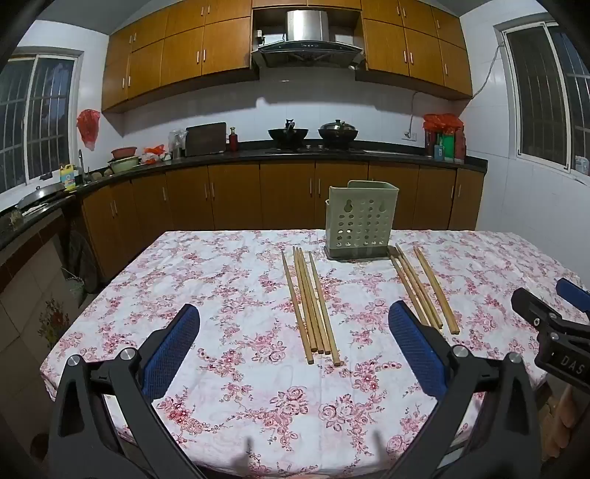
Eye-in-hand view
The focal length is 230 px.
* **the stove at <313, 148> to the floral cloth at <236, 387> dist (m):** 1.71
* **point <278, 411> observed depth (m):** 0.17
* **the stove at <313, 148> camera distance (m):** 1.66
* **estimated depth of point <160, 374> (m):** 0.07
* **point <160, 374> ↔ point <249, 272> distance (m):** 0.34
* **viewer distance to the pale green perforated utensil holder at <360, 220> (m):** 0.41
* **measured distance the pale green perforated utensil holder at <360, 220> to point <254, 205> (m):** 1.29
